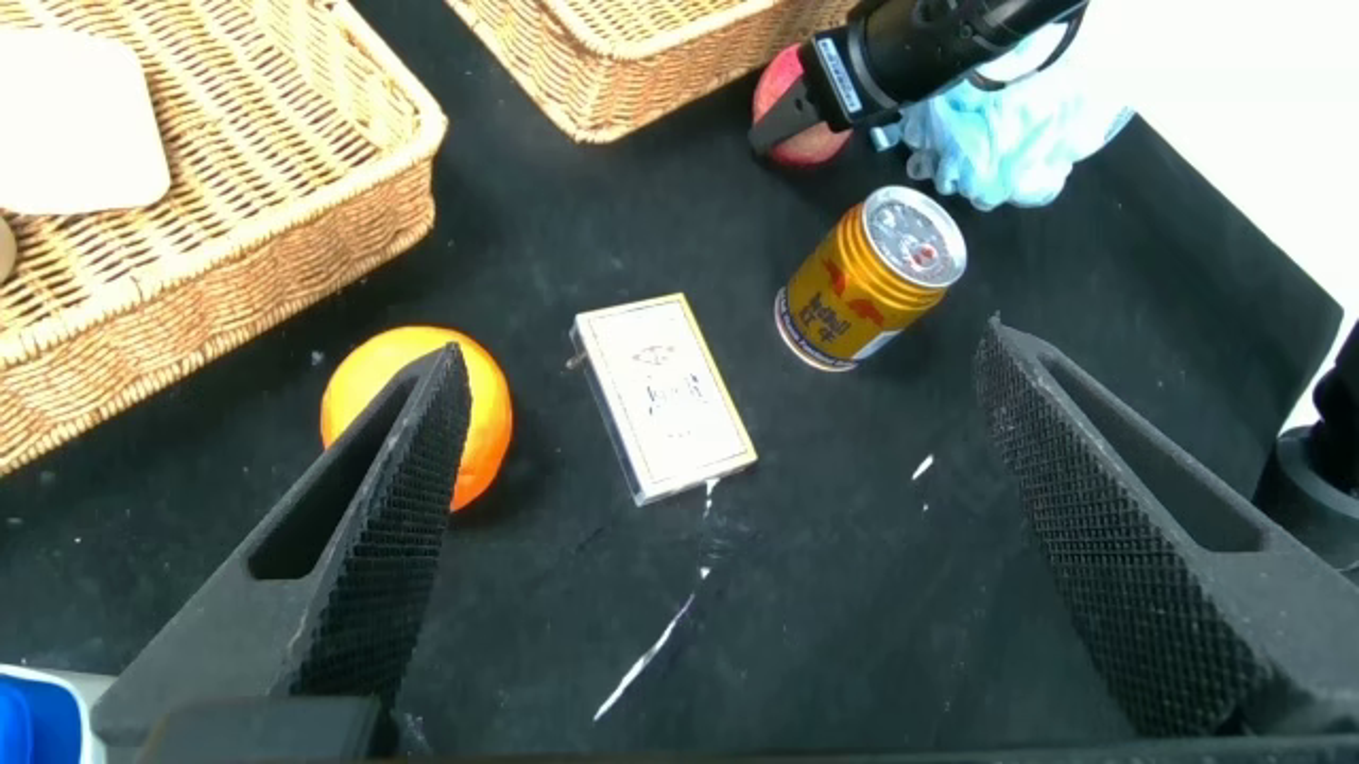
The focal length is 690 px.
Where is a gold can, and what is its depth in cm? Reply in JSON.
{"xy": [884, 266], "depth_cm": 32.9}
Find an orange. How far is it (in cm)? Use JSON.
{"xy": [489, 446], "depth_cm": 26.0}
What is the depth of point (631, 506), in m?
0.32
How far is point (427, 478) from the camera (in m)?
0.10
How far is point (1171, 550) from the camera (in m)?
0.08
